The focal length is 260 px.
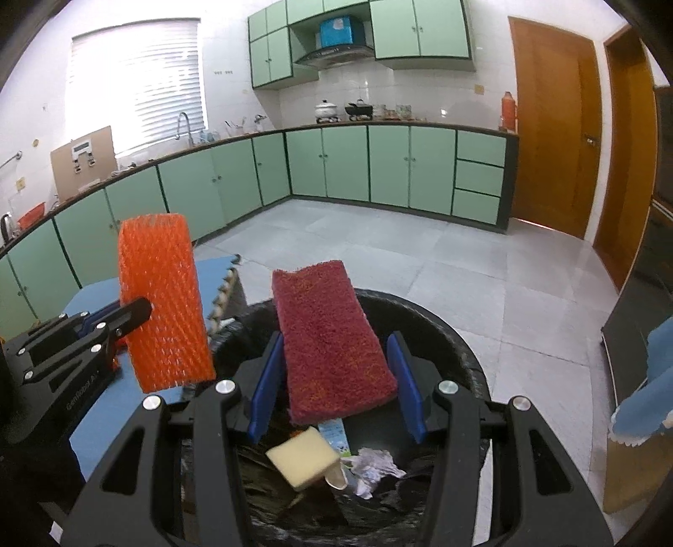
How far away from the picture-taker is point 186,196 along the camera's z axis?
1.545 metres

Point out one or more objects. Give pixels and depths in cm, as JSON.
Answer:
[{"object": "yellow sponge", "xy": [303, 459], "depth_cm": 29.9}]

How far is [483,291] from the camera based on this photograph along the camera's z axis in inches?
42.87

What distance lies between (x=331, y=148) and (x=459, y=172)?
3.445 ft

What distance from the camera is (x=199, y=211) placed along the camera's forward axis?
1674 millimetres

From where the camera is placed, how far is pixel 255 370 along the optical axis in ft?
0.281

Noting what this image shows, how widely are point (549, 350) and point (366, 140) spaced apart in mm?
1800

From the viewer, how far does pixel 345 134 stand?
182.8 cm

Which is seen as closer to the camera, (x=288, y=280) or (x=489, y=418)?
(x=489, y=418)

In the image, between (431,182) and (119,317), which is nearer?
(119,317)

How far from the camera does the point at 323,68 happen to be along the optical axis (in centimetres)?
196.5

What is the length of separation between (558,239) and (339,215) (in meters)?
1.822

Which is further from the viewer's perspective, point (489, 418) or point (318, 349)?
point (318, 349)

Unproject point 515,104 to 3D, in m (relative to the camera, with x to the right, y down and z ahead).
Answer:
(1.213, -1.186, 1.164)

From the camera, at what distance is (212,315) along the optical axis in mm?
346

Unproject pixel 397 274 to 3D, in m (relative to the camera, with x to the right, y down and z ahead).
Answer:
(0.292, -0.014, 1.267)

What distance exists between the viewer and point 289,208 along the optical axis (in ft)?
7.370

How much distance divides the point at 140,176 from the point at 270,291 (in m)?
1.179
